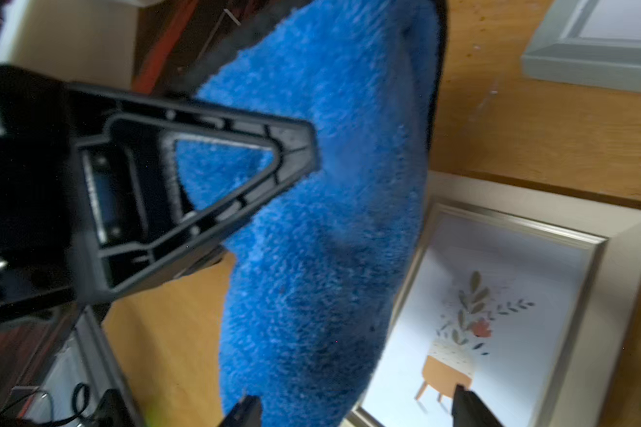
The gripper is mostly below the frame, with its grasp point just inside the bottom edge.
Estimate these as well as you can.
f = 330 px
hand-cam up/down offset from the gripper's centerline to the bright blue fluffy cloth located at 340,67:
8 centimeters up.
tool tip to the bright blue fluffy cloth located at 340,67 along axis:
4 centimeters.
